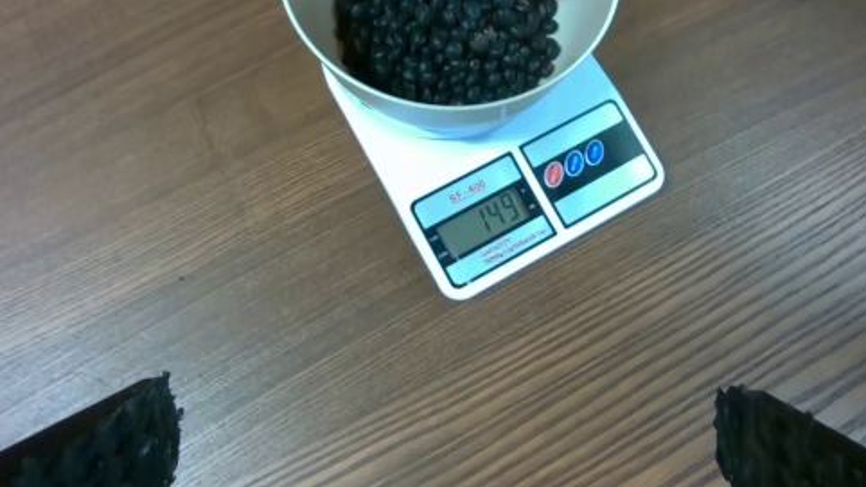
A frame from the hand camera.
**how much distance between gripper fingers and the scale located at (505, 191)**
About 9.7 inches.

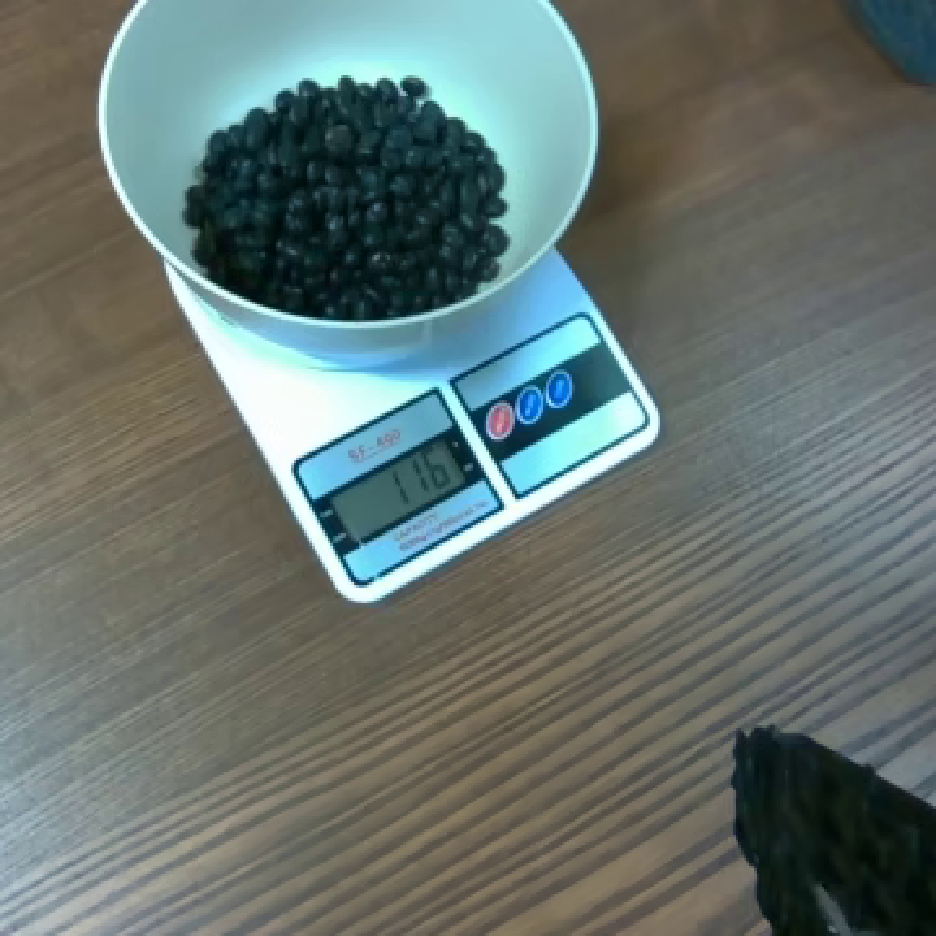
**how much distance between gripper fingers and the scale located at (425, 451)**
About 9.6 inches.

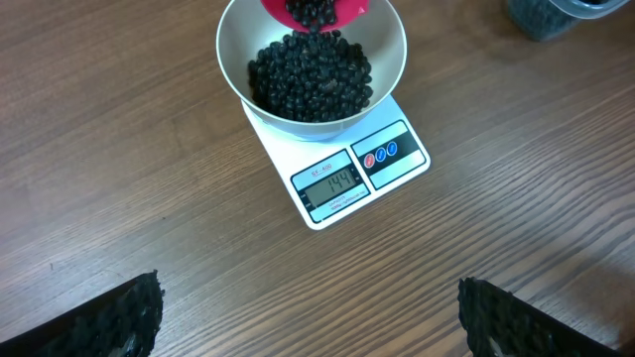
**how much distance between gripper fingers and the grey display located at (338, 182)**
About 9.5 inches.

